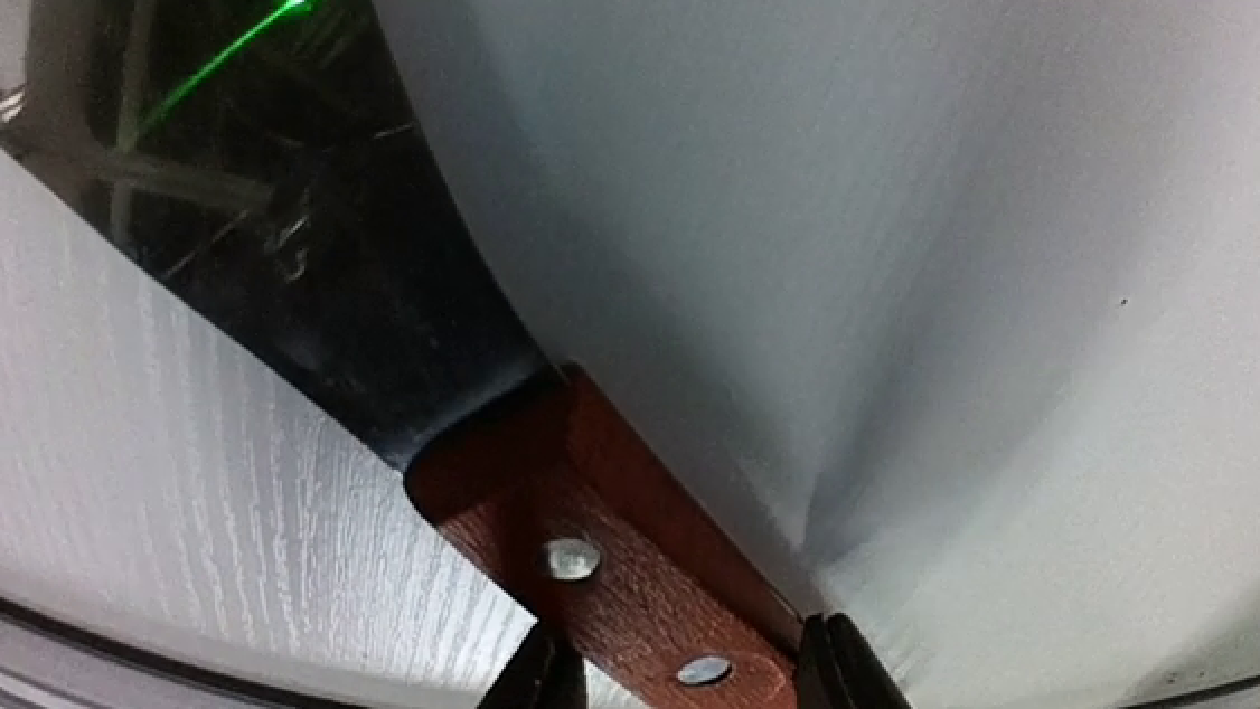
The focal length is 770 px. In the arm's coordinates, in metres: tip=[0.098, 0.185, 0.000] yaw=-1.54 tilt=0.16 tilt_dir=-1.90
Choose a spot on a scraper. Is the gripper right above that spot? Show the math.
Scraper: at (638, 580)
Where the gripper would land: (717, 644)
Offset right in the picture ≈ -0.009 m
Offset up in the picture ≈ 0.022 m
Picture right, in the arm's axes = (cos(yaw), sin(yaw)) = (cos(-1.54), sin(-1.54)) = (0.031, -1.000)
Picture up, in the arm's axes = (-sin(yaw), cos(yaw)) = (1.000, 0.031)
Move = offset right × picture right + offset up × picture up = -0.009 × (0.031, -1.000) + 0.022 × (1.000, 0.031) = (0.022, 0.010) m
Goal = tip + move = (0.098, 0.185) + (0.022, 0.010) = (0.120, 0.195) m
Distance to move = √(0.022² + 0.010²) = 0.024 m
Lined up (within 0.02 m)? 0.024 ≥ 0.02, so no
